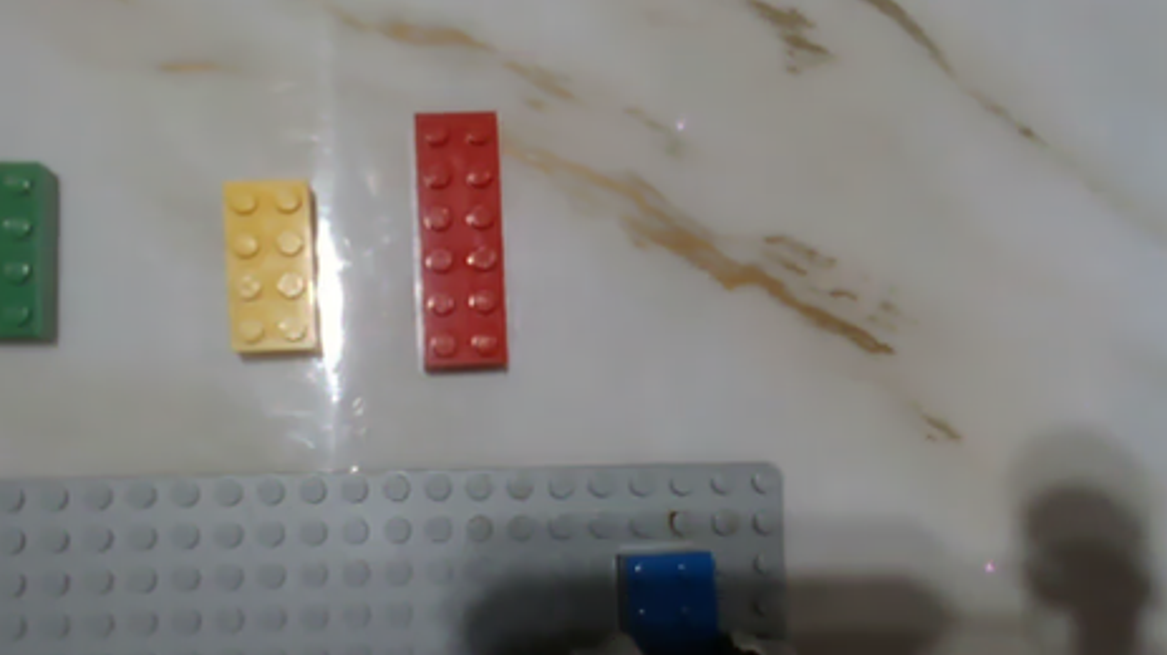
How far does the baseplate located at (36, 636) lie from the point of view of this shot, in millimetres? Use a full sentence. Seen from the camera, the baseplate located at (36, 636) lies at a depth of 214 millimetres.
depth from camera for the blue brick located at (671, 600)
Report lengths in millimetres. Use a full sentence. In this image, the depth of the blue brick located at (671, 600) is roughly 196 millimetres.
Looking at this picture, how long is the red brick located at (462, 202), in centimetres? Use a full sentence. The overall length of the red brick located at (462, 202) works out to 4.8 centimetres.
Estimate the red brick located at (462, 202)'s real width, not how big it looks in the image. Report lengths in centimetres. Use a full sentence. The real width of the red brick located at (462, 202) is roughly 1.6 centimetres.
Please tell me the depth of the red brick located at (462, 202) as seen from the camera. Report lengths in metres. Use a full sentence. The camera sees the red brick located at (462, 202) at a depth of 0.219 metres.
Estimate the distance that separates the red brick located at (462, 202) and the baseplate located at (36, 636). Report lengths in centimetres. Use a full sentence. The vector from the red brick located at (462, 202) to the baseplate located at (36, 636) has a length of 11.4 centimetres.
